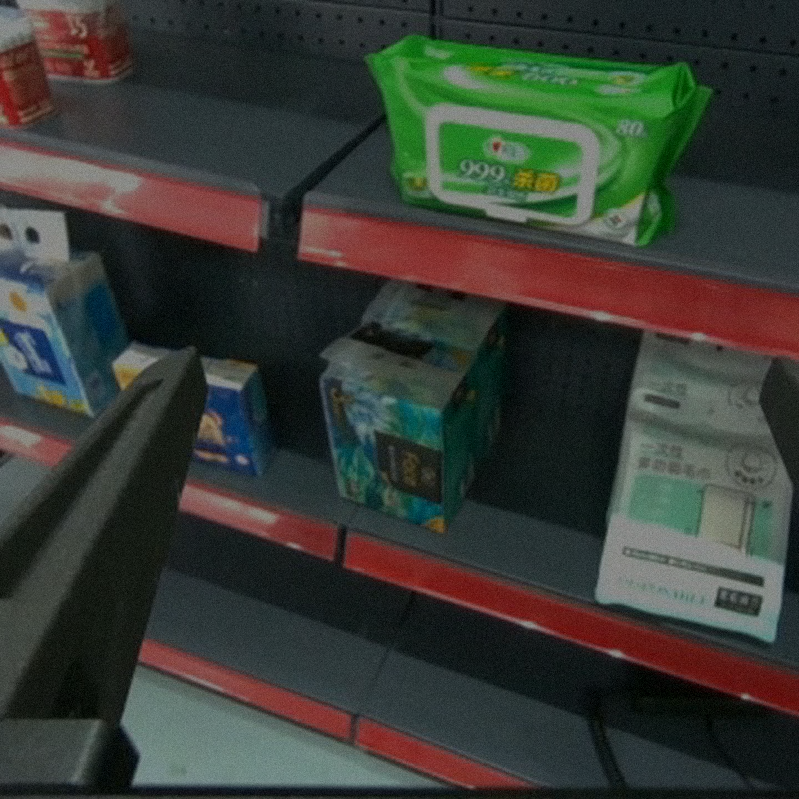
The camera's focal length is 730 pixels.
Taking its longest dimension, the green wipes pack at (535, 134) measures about 189 millimeters.
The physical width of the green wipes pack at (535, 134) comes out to 109 millimeters.
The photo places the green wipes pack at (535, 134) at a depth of 450 millimeters.
